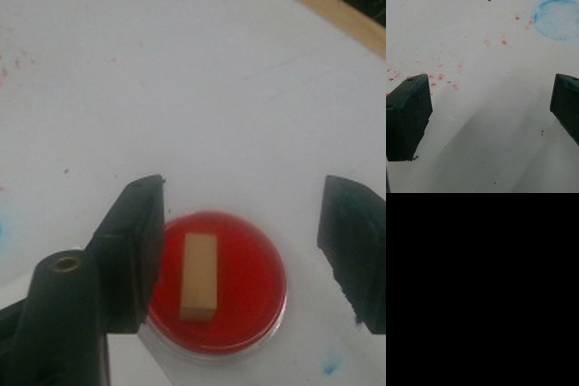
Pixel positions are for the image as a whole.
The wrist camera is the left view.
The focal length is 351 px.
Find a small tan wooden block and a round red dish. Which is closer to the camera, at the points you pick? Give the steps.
Small tan wooden block: pixel (198, 279), depth ≈ 15.6 cm
Round red dish: pixel (245, 282), depth ≈ 18.1 cm
Compare the depths: 15.6 < 18.1
Closer: small tan wooden block
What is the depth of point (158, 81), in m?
0.28
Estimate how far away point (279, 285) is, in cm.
18.2
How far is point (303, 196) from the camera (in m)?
0.24
